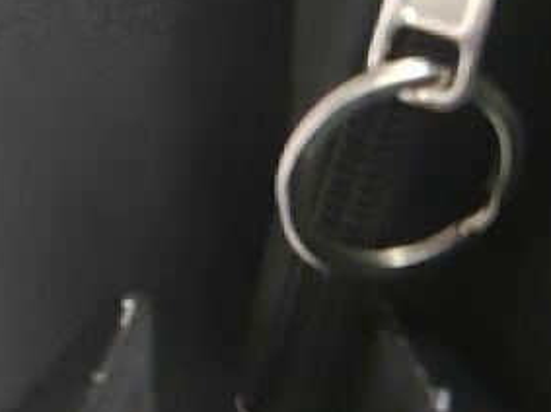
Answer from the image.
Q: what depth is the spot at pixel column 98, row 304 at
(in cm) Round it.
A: 12 centimetres
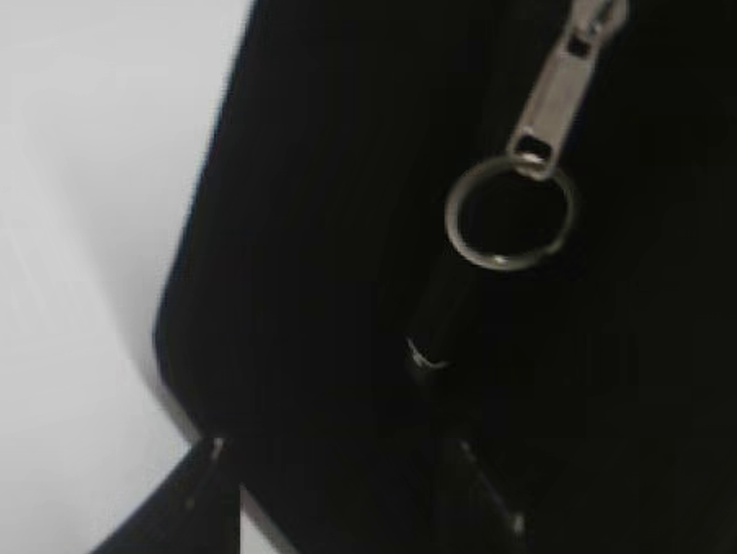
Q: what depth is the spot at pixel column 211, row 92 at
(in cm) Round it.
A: 35 centimetres
